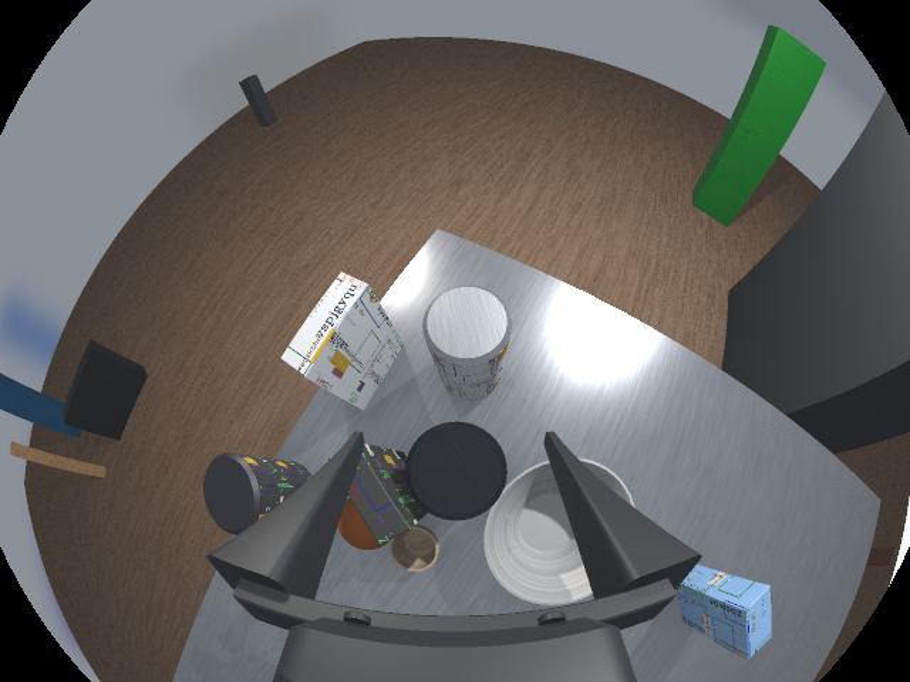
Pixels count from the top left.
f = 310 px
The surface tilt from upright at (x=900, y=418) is 0°.
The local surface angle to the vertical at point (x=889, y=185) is 0°.
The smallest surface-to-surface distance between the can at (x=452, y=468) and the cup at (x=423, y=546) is 3 cm.
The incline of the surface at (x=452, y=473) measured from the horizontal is 0°.
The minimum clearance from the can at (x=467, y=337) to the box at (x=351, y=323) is 5 cm.
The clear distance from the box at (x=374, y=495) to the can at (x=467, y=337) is 8 cm.
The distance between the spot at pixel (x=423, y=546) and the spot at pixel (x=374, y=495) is 15 cm.
